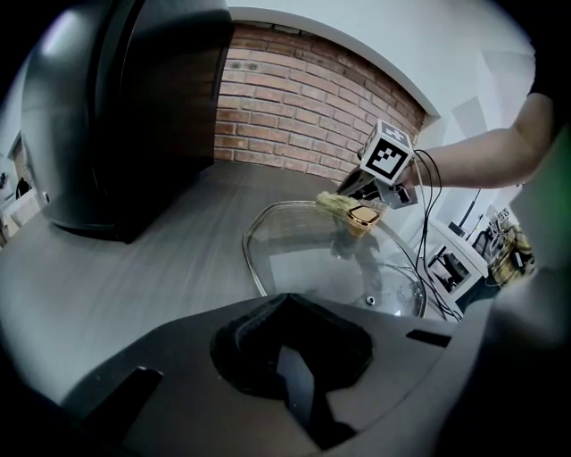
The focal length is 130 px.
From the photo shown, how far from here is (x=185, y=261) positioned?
5.06 inches

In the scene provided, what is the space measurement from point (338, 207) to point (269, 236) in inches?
7.02

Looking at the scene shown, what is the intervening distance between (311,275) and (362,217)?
9.5 centimetres

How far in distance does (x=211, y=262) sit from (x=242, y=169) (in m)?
0.456

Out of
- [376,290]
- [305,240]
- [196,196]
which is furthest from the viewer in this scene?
[196,196]

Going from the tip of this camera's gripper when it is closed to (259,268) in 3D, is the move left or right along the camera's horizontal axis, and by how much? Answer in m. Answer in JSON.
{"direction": "left", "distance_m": 0.038}

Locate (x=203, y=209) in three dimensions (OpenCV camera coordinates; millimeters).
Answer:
(-149, -32, 220)

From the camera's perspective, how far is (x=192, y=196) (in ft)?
0.810

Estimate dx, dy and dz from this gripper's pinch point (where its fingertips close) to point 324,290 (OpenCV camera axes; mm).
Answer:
(34, 17, 28)

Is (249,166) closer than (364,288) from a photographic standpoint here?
No

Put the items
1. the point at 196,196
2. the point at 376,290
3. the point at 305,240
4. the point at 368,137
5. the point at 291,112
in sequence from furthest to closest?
the point at 368,137 → the point at 291,112 → the point at 196,196 → the point at 305,240 → the point at 376,290

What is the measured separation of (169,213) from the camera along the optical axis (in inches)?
7.37

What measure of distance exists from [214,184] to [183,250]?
23.7 cm

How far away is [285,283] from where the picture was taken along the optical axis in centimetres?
13.7

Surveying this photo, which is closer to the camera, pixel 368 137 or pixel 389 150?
pixel 389 150

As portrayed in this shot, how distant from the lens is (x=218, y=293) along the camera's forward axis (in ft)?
0.369

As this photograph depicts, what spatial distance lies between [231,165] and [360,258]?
566 mm

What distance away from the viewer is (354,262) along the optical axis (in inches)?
7.29

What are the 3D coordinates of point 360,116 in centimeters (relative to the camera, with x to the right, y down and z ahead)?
(38.3, -56.9, 52.1)

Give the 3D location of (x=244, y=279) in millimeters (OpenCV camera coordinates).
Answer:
(-43, 55, 132)

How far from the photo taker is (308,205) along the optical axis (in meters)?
0.315

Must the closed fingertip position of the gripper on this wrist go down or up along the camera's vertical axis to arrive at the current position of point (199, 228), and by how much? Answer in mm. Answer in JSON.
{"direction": "up", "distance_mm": 51}

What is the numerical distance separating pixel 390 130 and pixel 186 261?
332 millimetres

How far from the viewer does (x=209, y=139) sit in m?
0.318

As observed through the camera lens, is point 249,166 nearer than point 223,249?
No

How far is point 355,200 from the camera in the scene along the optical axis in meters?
0.265

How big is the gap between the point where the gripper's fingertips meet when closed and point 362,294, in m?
0.097
